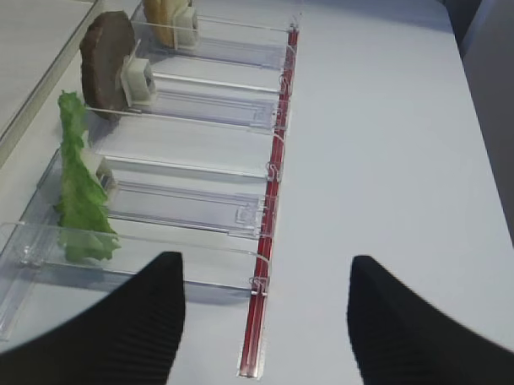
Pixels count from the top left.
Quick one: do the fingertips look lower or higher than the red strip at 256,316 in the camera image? higher
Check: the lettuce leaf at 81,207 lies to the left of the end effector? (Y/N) Y
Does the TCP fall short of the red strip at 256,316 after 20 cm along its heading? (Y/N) N
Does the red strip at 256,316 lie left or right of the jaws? left
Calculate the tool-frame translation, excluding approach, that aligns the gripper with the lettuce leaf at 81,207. left: 0.120 m; down: 0.039 m
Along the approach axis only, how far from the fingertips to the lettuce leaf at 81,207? 0.136 m
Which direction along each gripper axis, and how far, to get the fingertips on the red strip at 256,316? left: 0.010 m; down: 0.119 m; forward: 0.130 m
